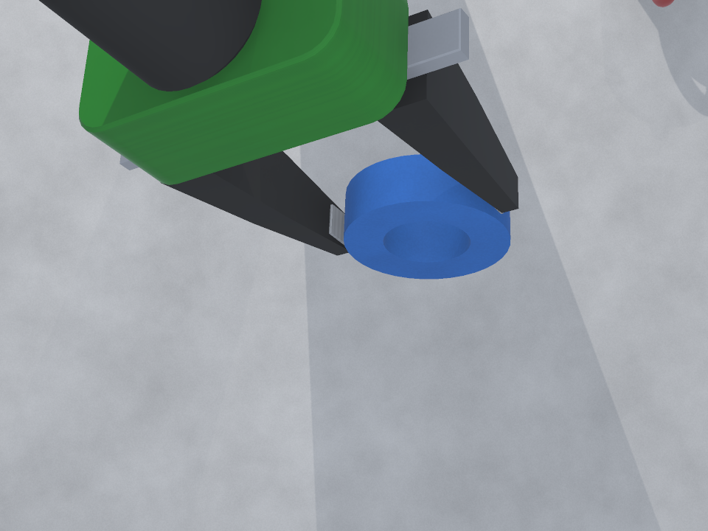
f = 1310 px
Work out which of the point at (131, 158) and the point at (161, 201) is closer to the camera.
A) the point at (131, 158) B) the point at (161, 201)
A
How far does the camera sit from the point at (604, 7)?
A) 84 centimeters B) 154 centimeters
A
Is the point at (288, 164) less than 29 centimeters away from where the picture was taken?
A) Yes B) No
B
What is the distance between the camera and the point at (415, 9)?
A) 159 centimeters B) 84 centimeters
B
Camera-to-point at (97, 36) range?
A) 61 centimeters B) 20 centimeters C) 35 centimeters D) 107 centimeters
C
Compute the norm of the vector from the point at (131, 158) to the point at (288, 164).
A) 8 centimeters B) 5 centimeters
A
